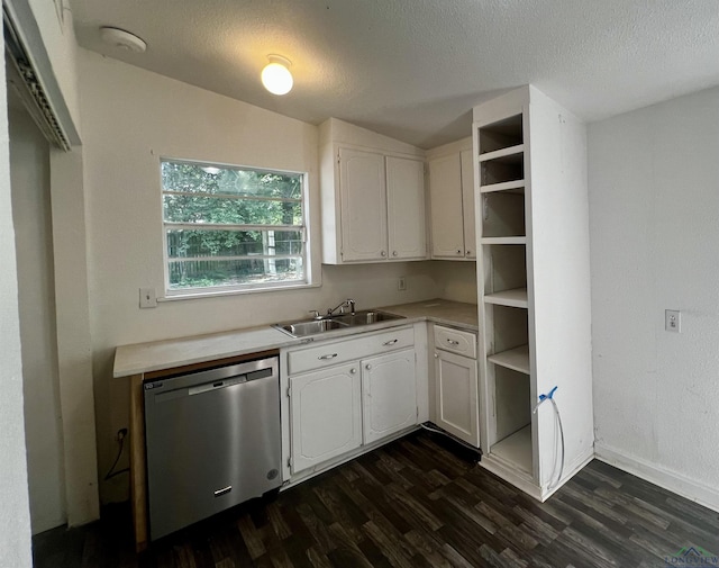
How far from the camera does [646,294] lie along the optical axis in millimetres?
2154

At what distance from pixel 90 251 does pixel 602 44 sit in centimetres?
283

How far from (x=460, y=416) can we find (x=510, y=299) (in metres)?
0.99

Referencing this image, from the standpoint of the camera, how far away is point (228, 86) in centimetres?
231

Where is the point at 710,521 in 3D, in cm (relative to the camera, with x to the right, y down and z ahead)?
(183, 123, 185)

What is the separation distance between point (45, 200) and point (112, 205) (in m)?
0.30

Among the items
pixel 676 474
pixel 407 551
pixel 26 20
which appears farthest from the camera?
pixel 676 474

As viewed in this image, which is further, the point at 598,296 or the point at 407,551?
the point at 598,296

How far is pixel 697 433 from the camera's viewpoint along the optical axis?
2.00 metres

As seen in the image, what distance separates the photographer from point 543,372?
209cm

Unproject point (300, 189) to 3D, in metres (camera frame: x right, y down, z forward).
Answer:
(-0.48, -0.77, 2.89)

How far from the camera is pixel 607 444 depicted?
239 centimetres

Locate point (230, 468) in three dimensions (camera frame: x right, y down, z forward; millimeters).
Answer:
(-705, 1010, 1943)

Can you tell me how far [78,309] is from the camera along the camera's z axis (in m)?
1.95

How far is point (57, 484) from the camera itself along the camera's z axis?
1.98 meters

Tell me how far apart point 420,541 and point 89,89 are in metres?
3.05

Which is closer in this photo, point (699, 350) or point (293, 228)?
point (699, 350)

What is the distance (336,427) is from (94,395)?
146 cm

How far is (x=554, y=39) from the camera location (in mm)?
1604

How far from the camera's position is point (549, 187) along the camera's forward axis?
2.09 meters

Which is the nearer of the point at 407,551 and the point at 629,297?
the point at 407,551

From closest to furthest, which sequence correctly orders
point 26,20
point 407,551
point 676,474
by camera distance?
point 26,20 → point 407,551 → point 676,474

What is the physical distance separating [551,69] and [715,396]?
197cm
